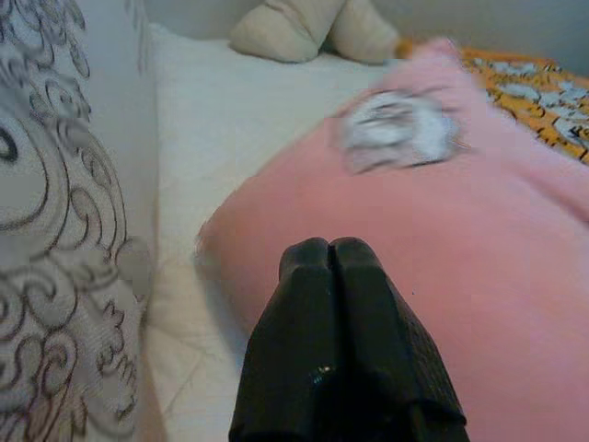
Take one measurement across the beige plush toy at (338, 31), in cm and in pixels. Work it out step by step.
True span: about 48.2 cm
Opposite edges: (232, 31), (397, 31)
Span in pixels = 397 - 232 = 165 px
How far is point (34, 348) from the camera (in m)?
0.124
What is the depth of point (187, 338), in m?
0.312
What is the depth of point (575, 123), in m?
0.931
